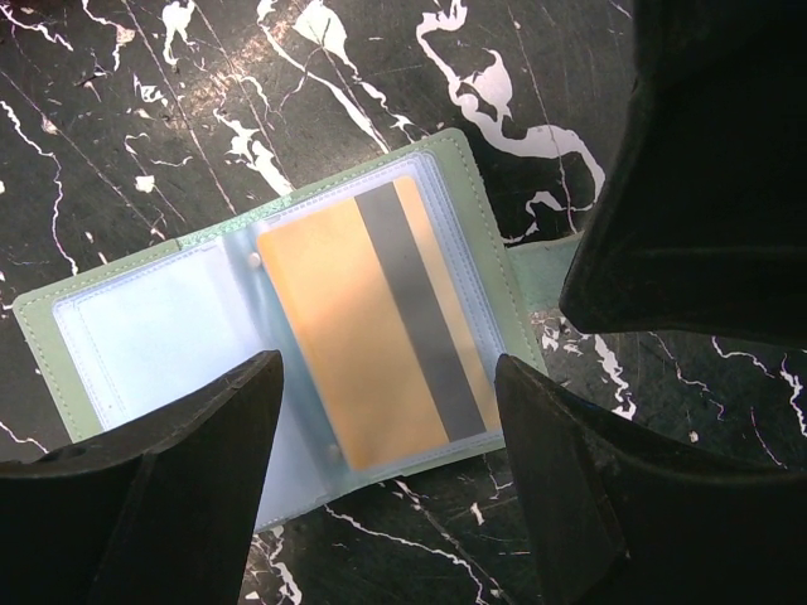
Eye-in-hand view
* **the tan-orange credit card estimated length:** 9 cm.
